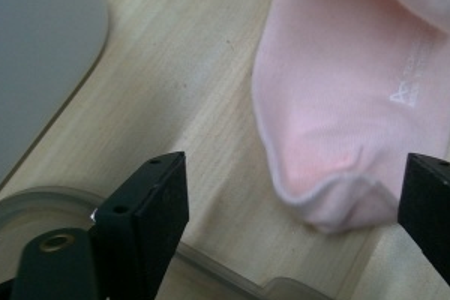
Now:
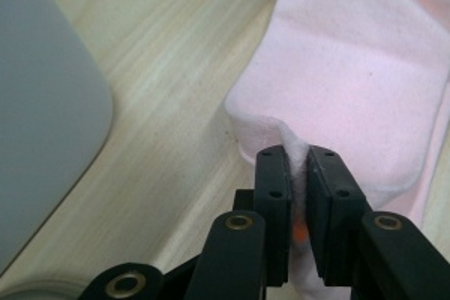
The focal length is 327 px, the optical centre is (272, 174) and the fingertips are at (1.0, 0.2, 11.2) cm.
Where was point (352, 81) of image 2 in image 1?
out of view
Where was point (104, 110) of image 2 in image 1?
[99, 18]
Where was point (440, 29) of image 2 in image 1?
out of view
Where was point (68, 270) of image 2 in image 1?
[71, 180]
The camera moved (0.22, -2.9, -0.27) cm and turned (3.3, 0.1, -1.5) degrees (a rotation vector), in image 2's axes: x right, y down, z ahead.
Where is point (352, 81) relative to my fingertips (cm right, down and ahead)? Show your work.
Same point in image 1: out of view, so can't triangulate
Depth ≈ 13.3 cm
Right of the camera = (x - centre x) * depth / focal length = (352 - 272) * 13.3 / 327 = 3.3 cm
Down from the camera = (y - centre y) * depth / focal length = (81 - 174) * 13.3 / 327 = -3.8 cm
Offset = (right, down, depth) - fingertips = (3.3, -3.8, 13.3) - (1.0, 0.2, 11.2) = (2.3, -4.0, 2.1) cm
Between the fingers? no
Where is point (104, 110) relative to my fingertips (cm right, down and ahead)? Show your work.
Same point in image 1: (99, 18)
Lens distortion: small
With the camera's turn undone = (99, 18) rotated by (-3.3, -0.1, 1.5) degrees = (107, 36)
Shift in y = 36 - 110 = -74 px
Pixels from centre = 36 - 174 = -138 px
Depth = (focal length * move down - pixels from centre * move ahead) / shift = (327 * (-2.9) - (-138) * (-0.27)) / (-74) = (-948.3 - 37.26) / (-74) = -985.56 / (-74) = 13.3 cm
Right of the camera = (x - centre x) * depth / focal length = (104 - 272) * 13.3 / 327 = -6.8 cm
Down from the camera = (y - centre y) * depth / focal length = (110 - 174) * 13.3 / 327 = -2.6 cm
Offset = (right, down, depth) - fingertips = (-6.8, -2.6, 13.3) - (1.0, 0.2, 11.2) = (-7.8, -2.8, 2.1) cm
Between the fingers? no
